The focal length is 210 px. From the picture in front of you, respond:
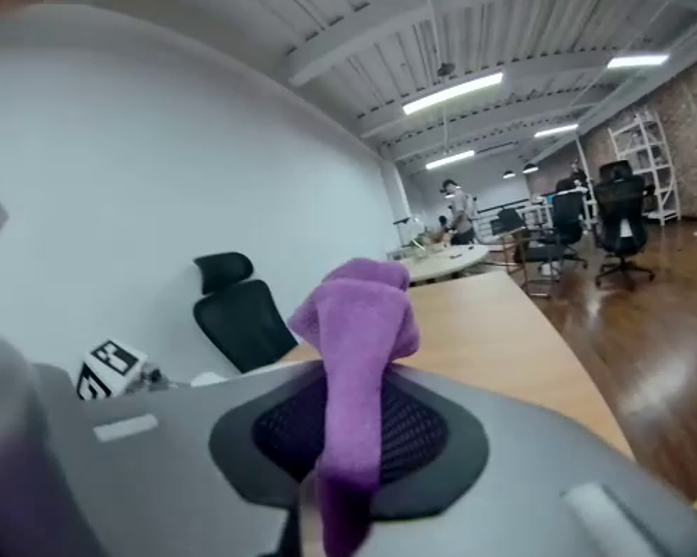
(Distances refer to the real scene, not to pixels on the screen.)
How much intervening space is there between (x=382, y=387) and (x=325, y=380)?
2.7 centimetres

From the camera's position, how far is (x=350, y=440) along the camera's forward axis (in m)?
0.088

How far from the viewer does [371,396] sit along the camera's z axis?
0.092m

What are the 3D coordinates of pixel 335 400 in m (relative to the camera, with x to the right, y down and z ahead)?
(-0.006, 0.058, 0.093)

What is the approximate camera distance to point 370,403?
0.092m

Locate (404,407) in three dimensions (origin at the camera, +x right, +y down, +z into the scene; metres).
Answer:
(0.022, 0.052, 0.076)

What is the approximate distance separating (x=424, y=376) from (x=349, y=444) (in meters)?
0.050

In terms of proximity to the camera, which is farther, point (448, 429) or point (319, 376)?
point (319, 376)

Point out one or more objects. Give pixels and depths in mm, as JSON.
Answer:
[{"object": "purple cloth", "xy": [356, 323], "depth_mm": 97}]

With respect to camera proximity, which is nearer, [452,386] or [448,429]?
[448,429]

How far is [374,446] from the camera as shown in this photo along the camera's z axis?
8.9 cm

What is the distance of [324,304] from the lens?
10.3 cm

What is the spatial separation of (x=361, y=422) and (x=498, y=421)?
6.0cm

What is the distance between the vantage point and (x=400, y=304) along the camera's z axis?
99 millimetres

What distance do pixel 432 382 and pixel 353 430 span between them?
0.146ft

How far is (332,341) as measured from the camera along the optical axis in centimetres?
9.9

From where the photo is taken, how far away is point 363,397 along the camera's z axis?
0.092m
